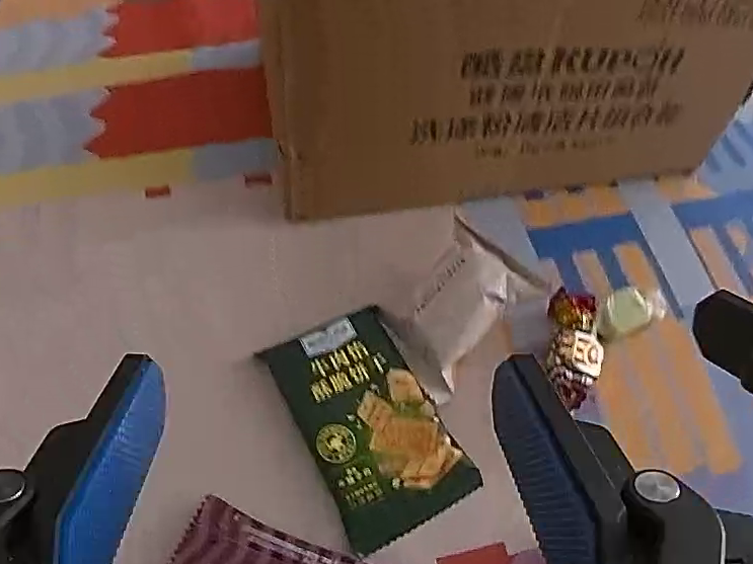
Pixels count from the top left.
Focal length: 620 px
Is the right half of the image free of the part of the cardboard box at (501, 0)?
No
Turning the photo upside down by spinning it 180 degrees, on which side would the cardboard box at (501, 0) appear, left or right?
Left
